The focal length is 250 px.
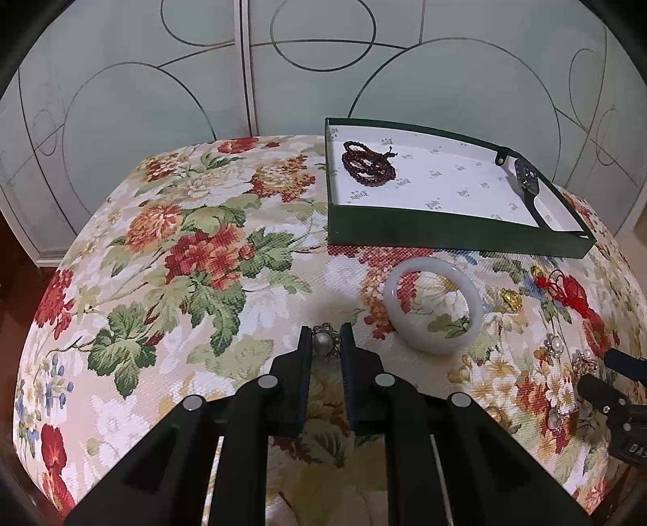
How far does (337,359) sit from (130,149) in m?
0.55

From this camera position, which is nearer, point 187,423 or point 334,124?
point 187,423

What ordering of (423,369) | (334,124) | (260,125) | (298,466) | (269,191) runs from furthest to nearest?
(260,125) > (334,124) > (269,191) > (423,369) > (298,466)

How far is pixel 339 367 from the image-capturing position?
4.83 inches

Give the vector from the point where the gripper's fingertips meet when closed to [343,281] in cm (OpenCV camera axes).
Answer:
(1.1, -2.9, 2.8)

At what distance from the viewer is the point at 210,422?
61mm

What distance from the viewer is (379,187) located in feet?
0.75

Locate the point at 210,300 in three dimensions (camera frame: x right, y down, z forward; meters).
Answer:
(-0.074, 0.018, 0.146)

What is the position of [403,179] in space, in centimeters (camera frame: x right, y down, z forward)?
(8.2, -9.8, 24.2)

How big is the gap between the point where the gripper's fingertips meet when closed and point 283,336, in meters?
0.02

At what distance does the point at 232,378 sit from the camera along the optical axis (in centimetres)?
11.6

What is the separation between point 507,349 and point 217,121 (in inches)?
18.78

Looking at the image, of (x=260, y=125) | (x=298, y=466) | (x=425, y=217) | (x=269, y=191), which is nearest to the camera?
(x=298, y=466)

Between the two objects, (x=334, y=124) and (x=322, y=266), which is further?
(x=334, y=124)

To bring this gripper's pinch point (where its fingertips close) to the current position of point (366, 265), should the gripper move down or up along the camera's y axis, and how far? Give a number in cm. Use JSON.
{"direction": "up", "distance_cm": 3.9}

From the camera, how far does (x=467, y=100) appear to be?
0.28 m

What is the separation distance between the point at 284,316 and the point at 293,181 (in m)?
0.15

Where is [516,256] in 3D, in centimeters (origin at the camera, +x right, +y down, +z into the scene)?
(17.6, -1.5, 18.0)

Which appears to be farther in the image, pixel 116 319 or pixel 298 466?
pixel 116 319

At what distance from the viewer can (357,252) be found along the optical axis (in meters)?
0.17

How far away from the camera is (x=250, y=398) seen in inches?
2.56

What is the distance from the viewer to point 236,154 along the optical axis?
0.28 m

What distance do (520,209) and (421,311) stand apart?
22.4 cm

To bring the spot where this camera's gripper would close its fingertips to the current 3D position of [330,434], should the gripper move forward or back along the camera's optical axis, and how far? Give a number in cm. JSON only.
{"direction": "back", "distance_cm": 3.0}

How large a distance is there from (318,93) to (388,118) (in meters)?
0.12

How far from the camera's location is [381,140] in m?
0.30

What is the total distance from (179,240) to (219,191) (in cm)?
7.2
